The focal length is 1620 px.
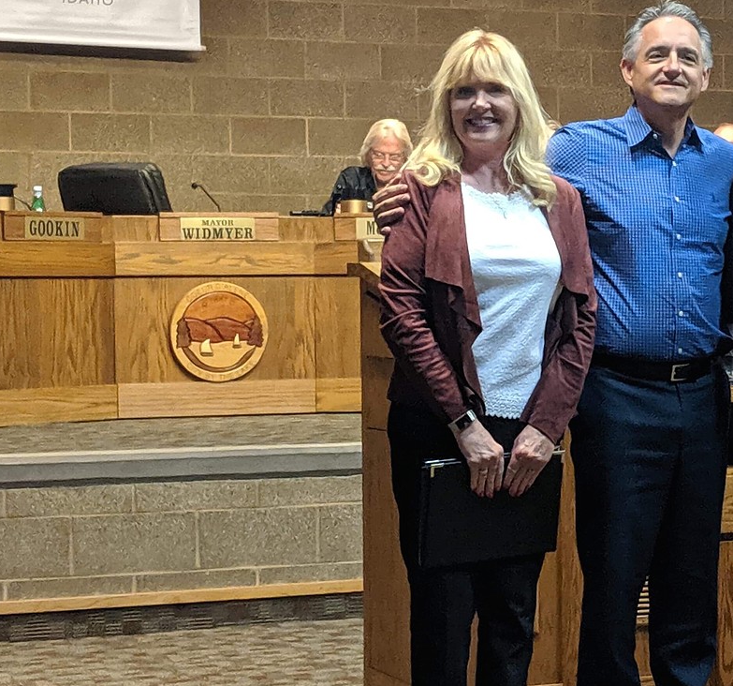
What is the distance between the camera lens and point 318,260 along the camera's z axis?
700 cm

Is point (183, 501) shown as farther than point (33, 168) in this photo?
No

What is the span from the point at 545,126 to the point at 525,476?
623 mm

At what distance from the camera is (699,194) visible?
9.83 ft

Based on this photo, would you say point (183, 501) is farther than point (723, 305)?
Yes

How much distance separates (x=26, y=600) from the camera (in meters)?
4.93

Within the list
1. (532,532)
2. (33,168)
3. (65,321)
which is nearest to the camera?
(532,532)

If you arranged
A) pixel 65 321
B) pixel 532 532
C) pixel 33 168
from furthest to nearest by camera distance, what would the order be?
pixel 33 168
pixel 65 321
pixel 532 532

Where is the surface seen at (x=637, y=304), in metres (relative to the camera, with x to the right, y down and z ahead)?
(0.49, -0.07, 2.92)

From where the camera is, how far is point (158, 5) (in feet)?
31.5

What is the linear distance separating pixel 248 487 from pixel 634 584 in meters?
2.32

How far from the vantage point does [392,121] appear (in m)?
7.45

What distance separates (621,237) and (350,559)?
97.3 inches

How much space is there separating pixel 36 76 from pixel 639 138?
7.15 m

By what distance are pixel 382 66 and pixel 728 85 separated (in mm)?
2427

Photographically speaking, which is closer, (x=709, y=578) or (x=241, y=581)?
(x=709, y=578)

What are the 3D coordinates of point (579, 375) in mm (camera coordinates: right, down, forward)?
(366, 56, 2770)

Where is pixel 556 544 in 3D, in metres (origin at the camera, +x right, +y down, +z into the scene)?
(0.37, 0.39, 3.12)

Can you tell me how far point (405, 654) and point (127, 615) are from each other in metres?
1.65

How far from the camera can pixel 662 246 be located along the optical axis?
2932mm

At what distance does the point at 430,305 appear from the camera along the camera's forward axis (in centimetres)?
276

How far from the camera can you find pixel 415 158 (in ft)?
9.28

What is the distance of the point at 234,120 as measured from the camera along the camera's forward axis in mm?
9946
